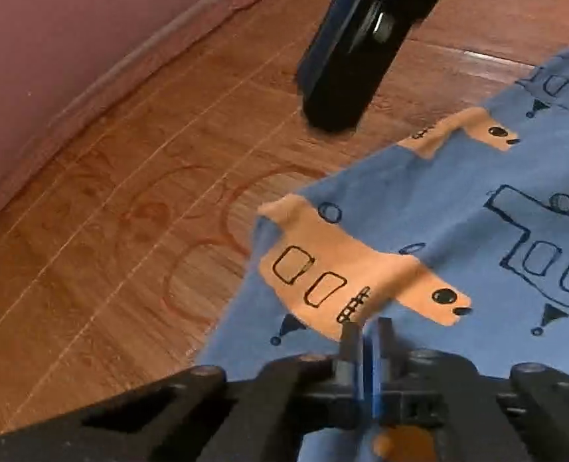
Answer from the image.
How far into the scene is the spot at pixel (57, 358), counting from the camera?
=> 21.5 centimeters
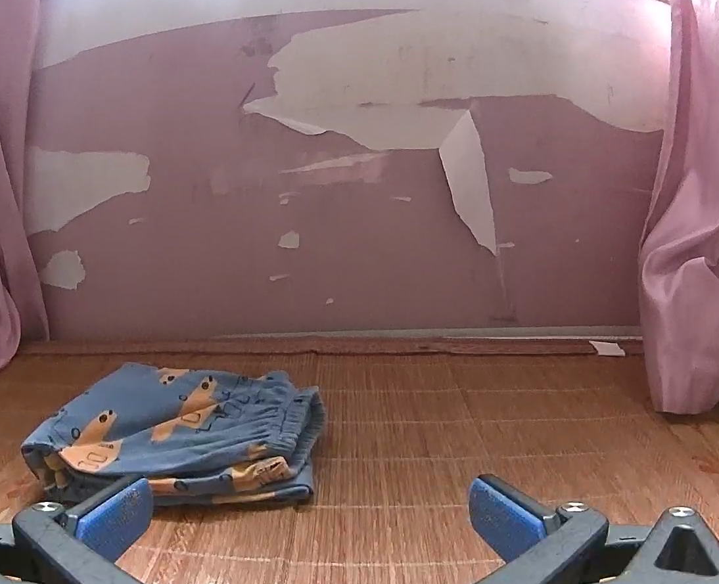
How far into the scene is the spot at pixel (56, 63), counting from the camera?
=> 57.9 centimeters
